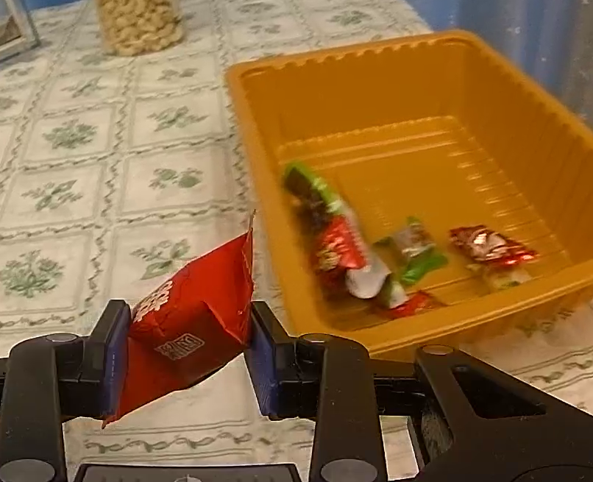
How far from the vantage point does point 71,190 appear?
399mm

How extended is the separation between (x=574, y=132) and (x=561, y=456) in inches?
11.70

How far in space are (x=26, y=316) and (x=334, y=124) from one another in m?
0.268

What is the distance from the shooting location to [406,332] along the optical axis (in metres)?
0.215

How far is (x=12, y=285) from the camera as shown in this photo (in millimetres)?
326

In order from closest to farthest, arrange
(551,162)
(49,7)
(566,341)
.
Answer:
(566,341) < (551,162) < (49,7)

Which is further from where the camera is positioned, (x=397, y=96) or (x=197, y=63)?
(x=197, y=63)

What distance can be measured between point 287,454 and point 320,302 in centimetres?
8.2

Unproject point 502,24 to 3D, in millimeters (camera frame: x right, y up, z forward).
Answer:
(399, 384, 924)

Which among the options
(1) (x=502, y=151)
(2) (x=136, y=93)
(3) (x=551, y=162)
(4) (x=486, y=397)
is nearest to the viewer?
(4) (x=486, y=397)

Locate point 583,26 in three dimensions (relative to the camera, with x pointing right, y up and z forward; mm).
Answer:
(679, 453, 1071)

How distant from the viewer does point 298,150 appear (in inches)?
16.61

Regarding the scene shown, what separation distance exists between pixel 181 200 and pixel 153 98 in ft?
0.510

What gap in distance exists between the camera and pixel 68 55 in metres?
0.596

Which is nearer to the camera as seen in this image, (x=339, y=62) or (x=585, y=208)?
(x=585, y=208)

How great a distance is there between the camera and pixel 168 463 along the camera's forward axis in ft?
0.786

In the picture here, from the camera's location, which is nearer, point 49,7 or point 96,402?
point 96,402

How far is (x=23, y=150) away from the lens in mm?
443

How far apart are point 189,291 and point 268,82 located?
0.304 m

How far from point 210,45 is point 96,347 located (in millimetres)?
529

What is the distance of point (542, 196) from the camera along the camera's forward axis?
0.343 metres

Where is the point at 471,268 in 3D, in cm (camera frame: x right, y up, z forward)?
(10.4, -1.7, 31.7)

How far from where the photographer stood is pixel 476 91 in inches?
16.12
